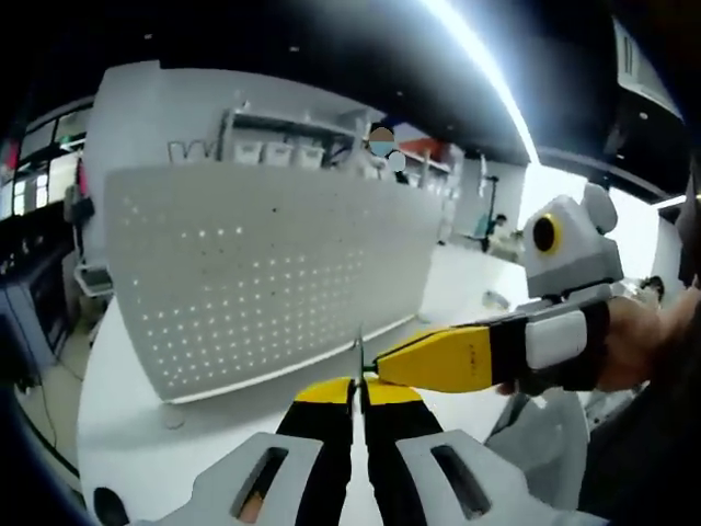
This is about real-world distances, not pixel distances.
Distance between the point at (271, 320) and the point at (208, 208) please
~20.4 cm.

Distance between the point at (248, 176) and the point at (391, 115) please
~407.1 cm.

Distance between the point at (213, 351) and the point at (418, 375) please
~33.9 cm.

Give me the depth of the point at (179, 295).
~24.6 cm.

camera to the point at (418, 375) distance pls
~8.6 cm.

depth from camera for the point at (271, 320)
~36.1 cm.

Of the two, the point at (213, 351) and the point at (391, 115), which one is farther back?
The point at (391, 115).

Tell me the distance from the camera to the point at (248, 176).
~26.5 cm.

